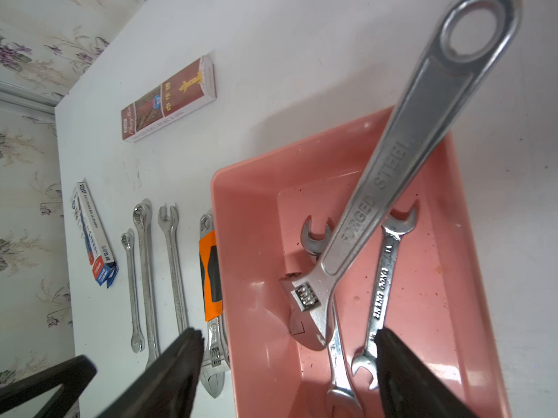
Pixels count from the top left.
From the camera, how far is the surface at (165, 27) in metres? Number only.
0.353
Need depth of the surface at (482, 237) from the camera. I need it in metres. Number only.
0.168
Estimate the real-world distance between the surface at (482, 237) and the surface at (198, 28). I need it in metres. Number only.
0.386
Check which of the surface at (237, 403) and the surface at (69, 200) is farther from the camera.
surface at (69, 200)
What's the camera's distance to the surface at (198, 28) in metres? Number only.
0.317
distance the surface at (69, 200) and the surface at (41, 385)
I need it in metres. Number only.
0.497
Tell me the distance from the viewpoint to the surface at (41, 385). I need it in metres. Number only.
0.146
